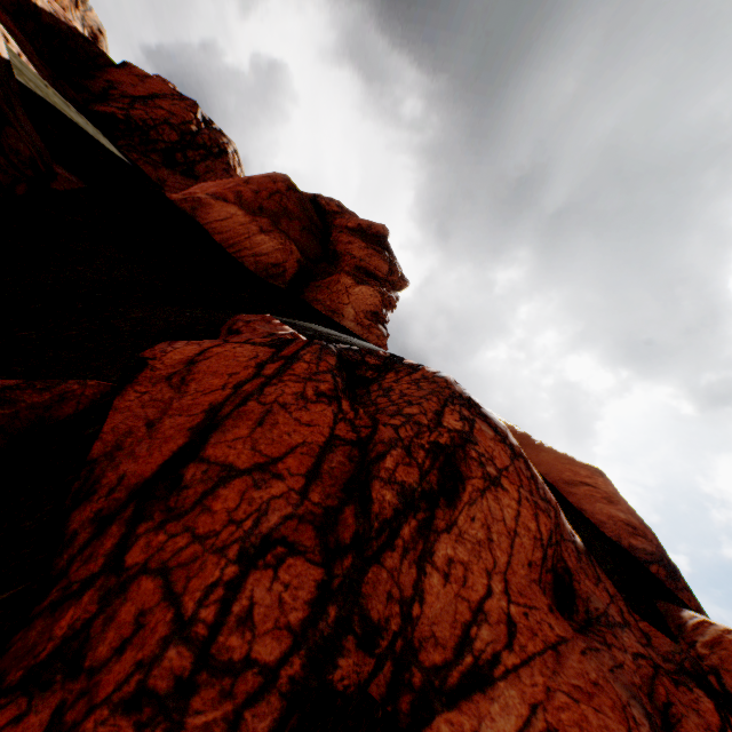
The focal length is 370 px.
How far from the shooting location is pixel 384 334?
15.8 m

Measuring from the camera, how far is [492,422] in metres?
4.82

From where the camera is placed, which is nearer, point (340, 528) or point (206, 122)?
point (340, 528)

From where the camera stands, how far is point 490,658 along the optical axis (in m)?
3.19

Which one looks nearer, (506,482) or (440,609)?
(440,609)

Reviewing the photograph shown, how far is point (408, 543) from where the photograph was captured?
11.4ft

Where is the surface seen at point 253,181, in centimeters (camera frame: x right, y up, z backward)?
(-571, 937, -1856)

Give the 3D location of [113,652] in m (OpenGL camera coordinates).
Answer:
(-1.66, -1.89, -2.41)

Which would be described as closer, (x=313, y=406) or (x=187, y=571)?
(x=187, y=571)

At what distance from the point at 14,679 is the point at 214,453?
190 cm

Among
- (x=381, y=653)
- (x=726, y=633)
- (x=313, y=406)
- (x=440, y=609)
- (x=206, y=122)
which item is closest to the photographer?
(x=381, y=653)

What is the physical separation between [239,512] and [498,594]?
257cm

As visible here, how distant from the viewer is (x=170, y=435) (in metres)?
4.06

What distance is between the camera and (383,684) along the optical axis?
115 inches

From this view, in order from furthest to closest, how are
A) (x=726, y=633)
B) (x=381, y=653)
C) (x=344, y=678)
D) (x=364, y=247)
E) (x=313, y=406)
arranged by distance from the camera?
(x=364, y=247) > (x=726, y=633) > (x=313, y=406) > (x=381, y=653) > (x=344, y=678)

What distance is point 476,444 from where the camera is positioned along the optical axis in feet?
14.1

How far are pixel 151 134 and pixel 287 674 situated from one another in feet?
118

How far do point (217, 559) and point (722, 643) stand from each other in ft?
19.2

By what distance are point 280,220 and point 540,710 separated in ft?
63.1

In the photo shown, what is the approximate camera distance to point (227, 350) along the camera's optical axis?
527 centimetres

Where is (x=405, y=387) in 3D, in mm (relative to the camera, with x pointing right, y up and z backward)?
(530, -284, -4918)

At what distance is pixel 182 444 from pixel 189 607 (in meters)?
1.78

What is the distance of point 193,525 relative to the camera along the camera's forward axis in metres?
3.04
